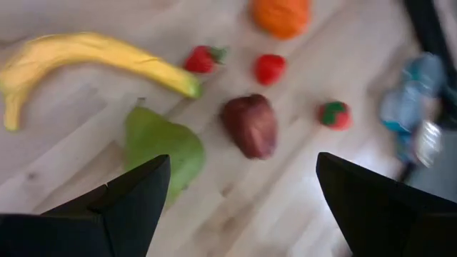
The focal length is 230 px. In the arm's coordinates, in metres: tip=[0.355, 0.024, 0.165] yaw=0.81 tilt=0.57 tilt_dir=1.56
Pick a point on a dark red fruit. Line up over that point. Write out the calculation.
Dark red fruit: at (249, 125)
Going straight down, the gripper lands at: (185, 150)
Offset right in the image ~ 0.069 m
Offset up in the image ~ 0.023 m
Image right, in the arm's axes = (cos(yaw), sin(yaw)) = (cos(0.81), sin(0.81)) = (0.689, 0.724)
Image up, in the arm's axes = (-sin(yaw), cos(yaw)) = (-0.724, 0.689)
Move = offset right * image right + offset up * image up = 0.069 * (0.689, 0.724) + 0.023 * (-0.724, 0.689) = (0.031, 0.066) m
New position = tip + move = (0.355, 0.024) + (0.031, 0.066) = (0.386, 0.090) m
Length of the move = sqrt(0.031**2 + 0.066**2) = 0.073 m
Lined up before the move (within 0.02 m)? 0.073 >= 0.02, so no
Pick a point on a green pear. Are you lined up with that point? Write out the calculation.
Green pear: at (161, 147)
Going straight down, the gripper lands at: (185, 150)
Offset right in the image ~ -0.021 m
Offset up in the image ~ 0.002 m
Image right, in the arm's axes = (cos(yaw), sin(yaw)) = (cos(0.81), sin(0.81)) = (0.689, 0.724)
Image up, in the arm's axes = (-sin(yaw), cos(yaw)) = (-0.724, 0.689)
Move = offset right * image right + offset up * image up = -0.021 * (0.689, 0.724) + 0.002 * (-0.724, 0.689) = (-0.016, -0.014) m
New position = tip + move = (0.355, 0.024) + (-0.016, -0.014) = (0.339, 0.010) m
Length of the move = sqrt((-0.016)**2 + (-0.014)**2) = 0.021 m
Lined up (within 0.02 m)? 0.021 >= 0.02, so no
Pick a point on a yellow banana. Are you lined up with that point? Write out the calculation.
Yellow banana: at (93, 55)
Going straight down, the gripper lands at: (185, 150)
Offset right in the image ~ -0.077 m
Offset up in the image ~ 0.084 m
Image right, in the arm's axes = (cos(yaw), sin(yaw)) = (cos(0.81), sin(0.81)) = (0.689, 0.724)
Image up, in the arm's axes = (-sin(yaw), cos(yaw)) = (-0.724, 0.689)
Move = offset right * image right + offset up * image up = -0.077 * (0.689, 0.724) + 0.084 * (-0.724, 0.689) = (-0.114, 0.002) m
New position = tip + move = (0.355, 0.024) + (-0.114, 0.002) = (0.241, 0.026) m
Length of the move = sqrt((-0.114)**2 + 0.002**2) = 0.114 m
Lined up (within 0.02 m)? 0.114 >= 0.02, so no
